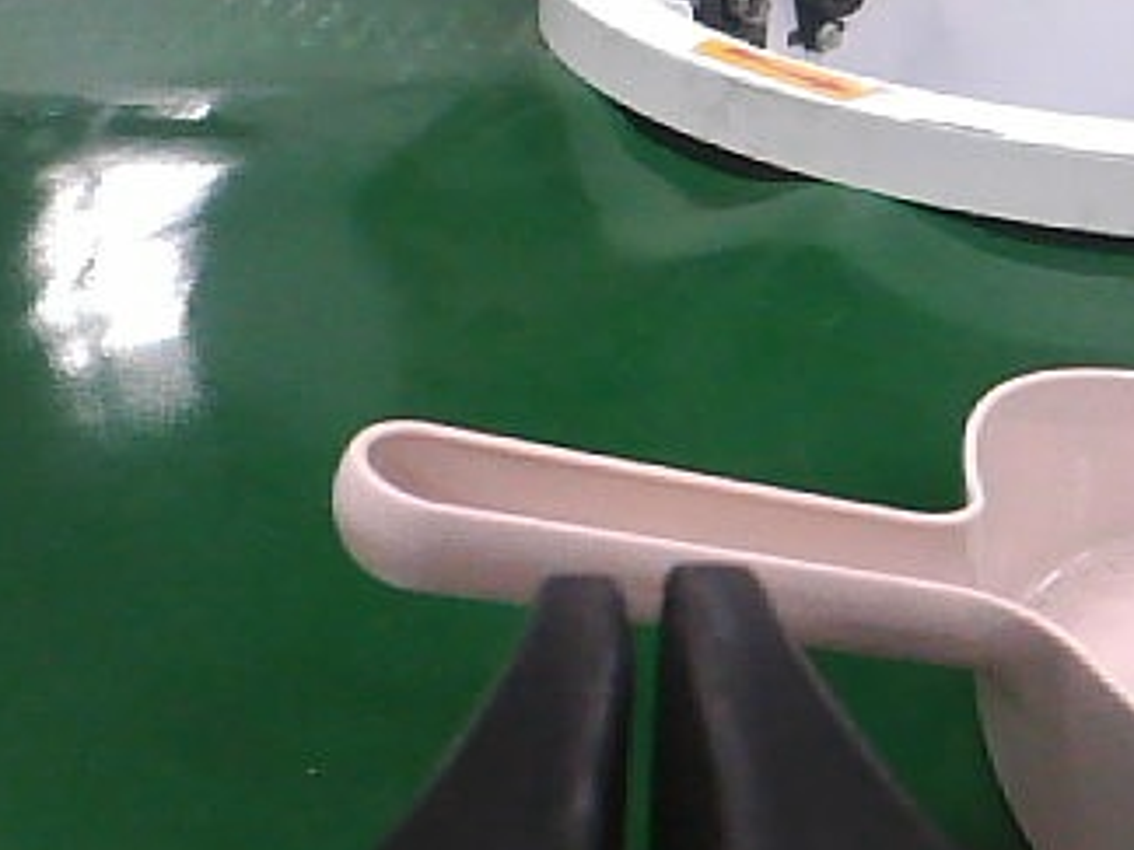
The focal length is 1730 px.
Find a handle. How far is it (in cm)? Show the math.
Location: (449, 512)
Endpoints: (334, 491), (1017, 608)
Size in pixels = sqrt((1017 - 334)**2 + (608 - 491)**2) = 693 px
True size ~ 11.9 cm
Depth = focal length * true size / size in pixels = 1730 * 11.9 / 693 = 29.7 cm
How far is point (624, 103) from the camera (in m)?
0.731
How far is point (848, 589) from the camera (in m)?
0.294
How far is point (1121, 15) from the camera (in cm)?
115.1
